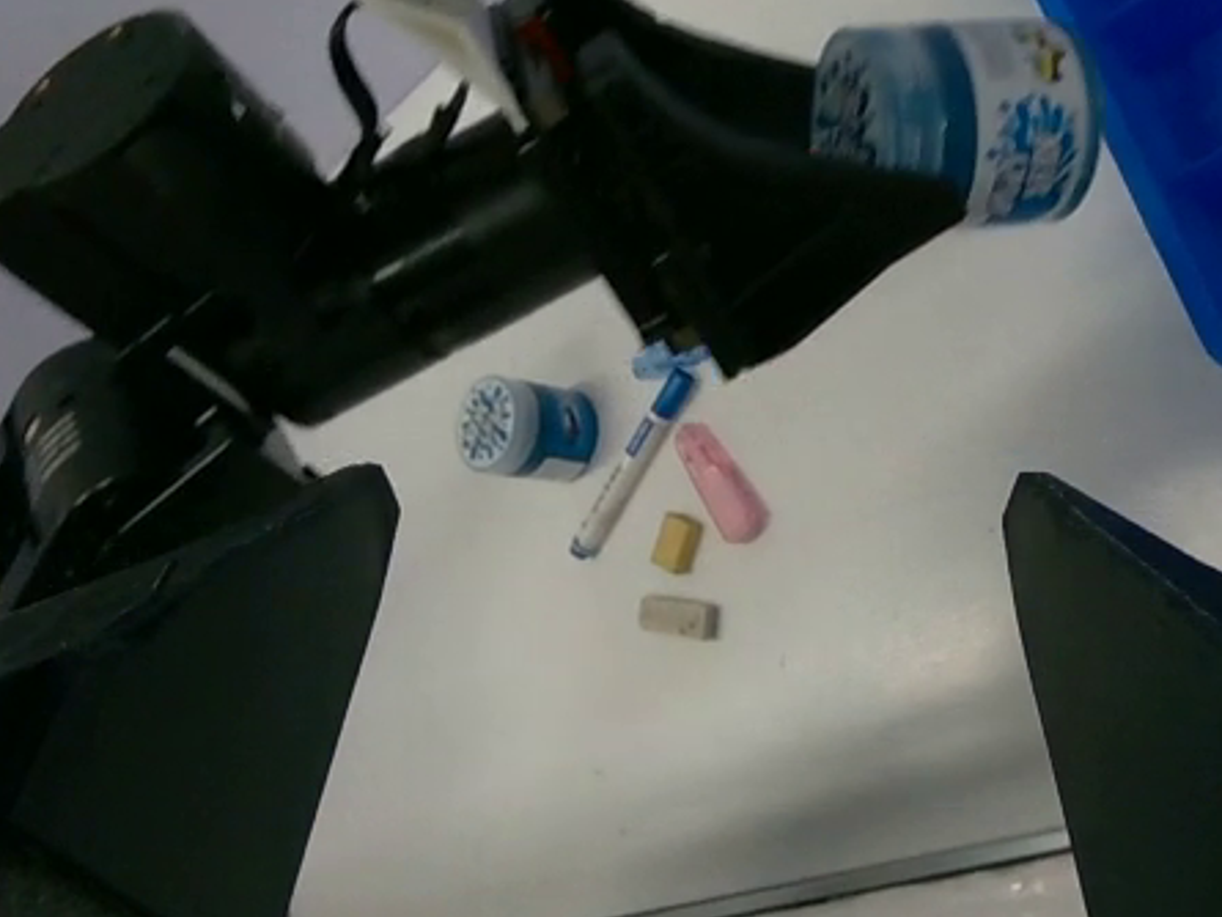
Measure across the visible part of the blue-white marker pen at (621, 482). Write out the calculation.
Actual span ≈ 14.4 cm
Endpoints: (579, 555), (688, 370)
Span in pixels = √((688 − 579)² + (555 − 370)²) = 215 px
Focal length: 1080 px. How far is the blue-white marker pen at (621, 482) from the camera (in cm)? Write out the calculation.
Distance from the camera = focal length × actual span / span in pixels = 1080 × 14.4 / 215 = 72.3 cm
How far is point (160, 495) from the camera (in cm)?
28.1
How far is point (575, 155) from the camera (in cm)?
27.5
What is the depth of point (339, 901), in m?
0.83
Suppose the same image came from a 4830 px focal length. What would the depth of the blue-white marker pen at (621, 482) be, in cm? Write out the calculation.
Distance from the camera = focal length × actual span / span in pixels = 4830 × 14.4 / 215 = 323.5 cm
